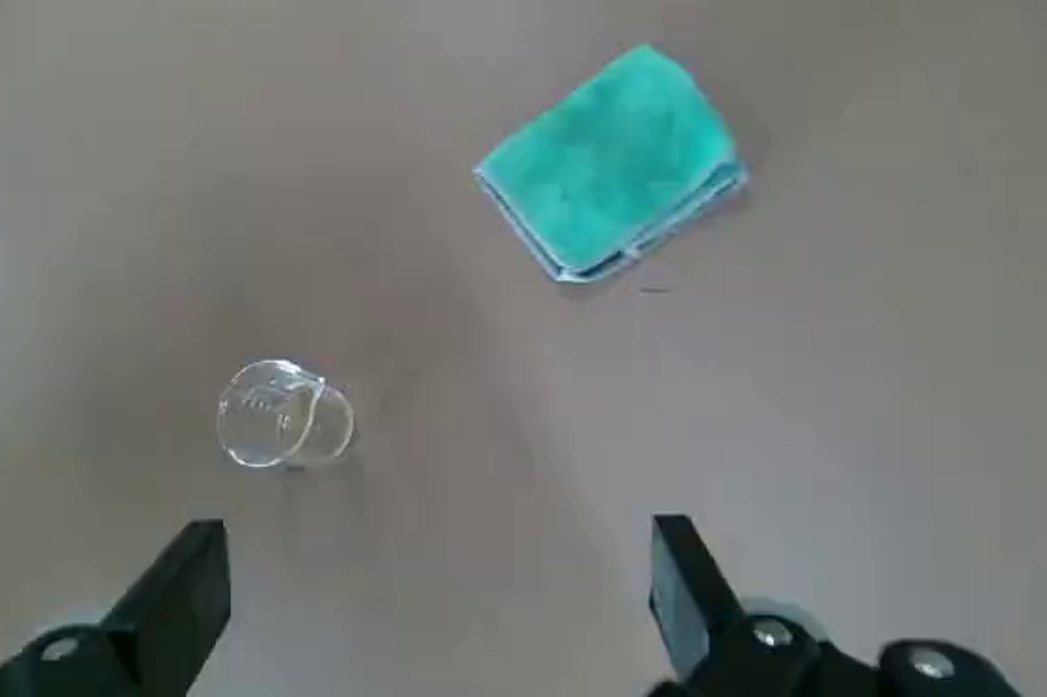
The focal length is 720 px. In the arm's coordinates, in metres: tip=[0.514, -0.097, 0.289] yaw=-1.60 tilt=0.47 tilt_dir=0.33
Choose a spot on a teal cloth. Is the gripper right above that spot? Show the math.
Teal cloth: pixel (597, 181)
Going straight down, the gripper lands at: (560, 514)
Error right in the image ≈ 0.034 m
Error up in the image ≈ 0.205 m
Image right, in the arm's axes = (cos(yaw), sin(yaw)) = (cos(-1.60), sin(-1.60)) = (-0.029, -1.000)
Image up, in the arm's axes = (-sin(yaw), cos(yaw)) = (1.000, -0.029)
Move = error right · image right + error up · image up = 0.034 · (-0.029, -1.000) + 0.205 · (1.000, -0.029) = (0.204, -0.040) m
New position = tip + move = (0.514, -0.097) + (0.204, -0.040) = (0.718, -0.137) m
Distance to move = √(0.204² + (-0.040)²) = 0.208 m
Lined up (within 0.02 m)? 0.208 ≥ 0.02, so no
